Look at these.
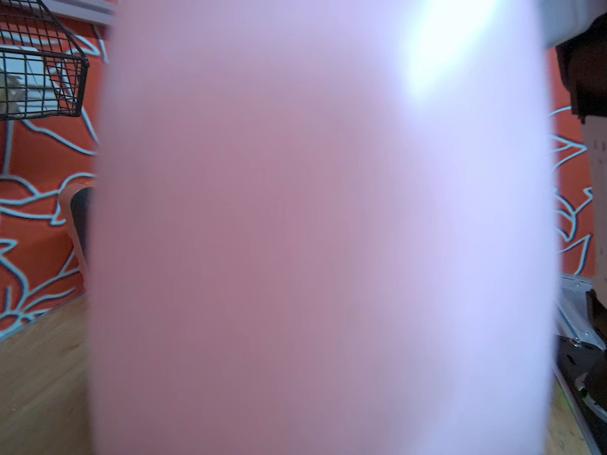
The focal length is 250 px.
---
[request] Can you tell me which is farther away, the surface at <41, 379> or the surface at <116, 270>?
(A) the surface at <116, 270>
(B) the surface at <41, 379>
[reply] (B) the surface at <41, 379>
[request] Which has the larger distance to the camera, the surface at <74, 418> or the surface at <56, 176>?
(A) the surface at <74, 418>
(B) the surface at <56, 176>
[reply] (B) the surface at <56, 176>
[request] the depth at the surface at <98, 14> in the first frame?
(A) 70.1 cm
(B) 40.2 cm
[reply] (B) 40.2 cm
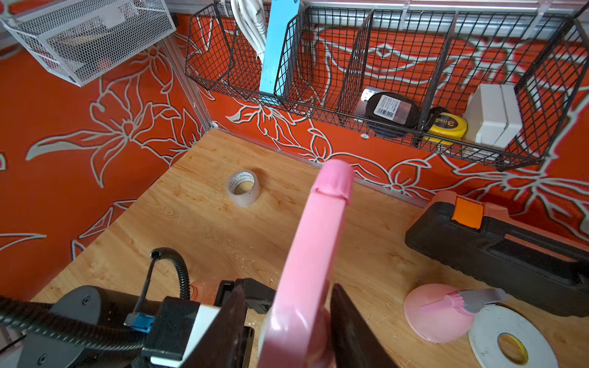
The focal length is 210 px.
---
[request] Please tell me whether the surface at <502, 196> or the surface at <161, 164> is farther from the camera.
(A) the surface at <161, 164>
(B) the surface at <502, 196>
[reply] (A) the surface at <161, 164>
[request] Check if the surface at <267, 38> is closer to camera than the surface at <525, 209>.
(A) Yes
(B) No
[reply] (A) Yes
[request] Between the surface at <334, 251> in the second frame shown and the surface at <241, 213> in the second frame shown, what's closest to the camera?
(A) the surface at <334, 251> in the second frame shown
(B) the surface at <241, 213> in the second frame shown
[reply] (A) the surface at <334, 251> in the second frame shown
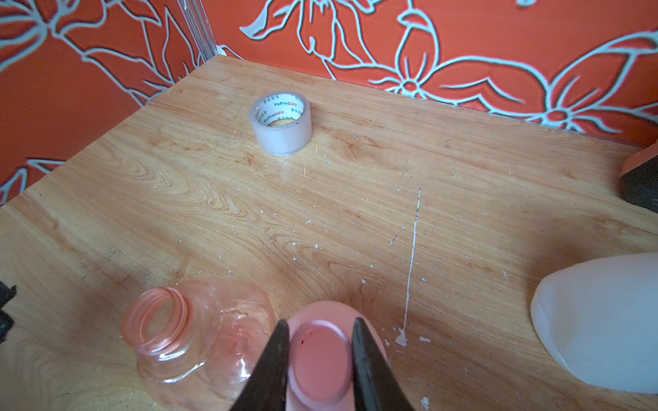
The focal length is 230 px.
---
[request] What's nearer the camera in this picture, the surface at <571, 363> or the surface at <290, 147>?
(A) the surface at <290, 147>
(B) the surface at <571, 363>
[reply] (B) the surface at <571, 363>
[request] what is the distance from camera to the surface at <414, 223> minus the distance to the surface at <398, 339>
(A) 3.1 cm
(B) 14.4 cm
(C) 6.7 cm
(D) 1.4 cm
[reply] (C) 6.7 cm
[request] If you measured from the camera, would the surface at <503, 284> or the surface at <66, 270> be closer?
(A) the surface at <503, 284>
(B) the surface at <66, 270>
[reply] (A) the surface at <503, 284>
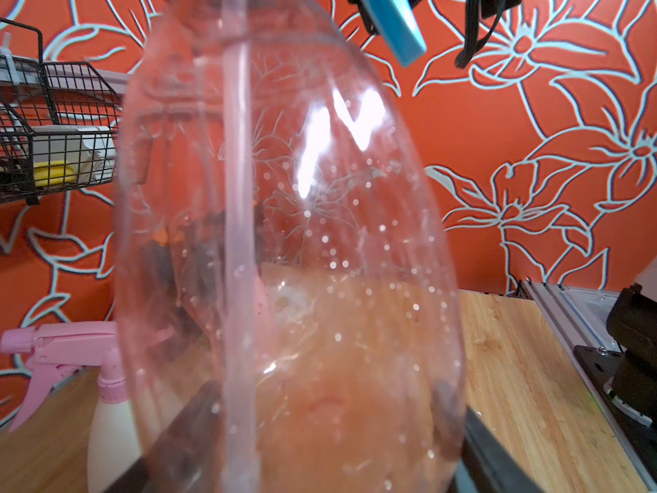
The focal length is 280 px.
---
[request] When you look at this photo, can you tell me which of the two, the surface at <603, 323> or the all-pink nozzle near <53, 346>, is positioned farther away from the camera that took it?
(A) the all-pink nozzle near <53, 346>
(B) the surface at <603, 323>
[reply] (B) the surface at <603, 323>
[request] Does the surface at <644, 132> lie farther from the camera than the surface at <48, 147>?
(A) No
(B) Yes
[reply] (B) Yes
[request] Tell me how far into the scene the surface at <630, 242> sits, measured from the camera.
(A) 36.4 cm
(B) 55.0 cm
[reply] (B) 55.0 cm
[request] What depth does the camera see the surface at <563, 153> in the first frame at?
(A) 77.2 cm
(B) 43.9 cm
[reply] (B) 43.9 cm
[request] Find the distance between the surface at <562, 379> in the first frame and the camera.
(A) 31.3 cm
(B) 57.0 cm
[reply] (A) 31.3 cm
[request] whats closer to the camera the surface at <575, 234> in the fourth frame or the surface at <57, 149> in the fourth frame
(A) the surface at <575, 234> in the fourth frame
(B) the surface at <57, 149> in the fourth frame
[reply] (B) the surface at <57, 149> in the fourth frame
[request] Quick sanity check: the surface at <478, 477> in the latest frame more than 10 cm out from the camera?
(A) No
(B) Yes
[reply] (A) No
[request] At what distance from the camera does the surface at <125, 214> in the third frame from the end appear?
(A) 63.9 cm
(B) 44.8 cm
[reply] (A) 63.9 cm
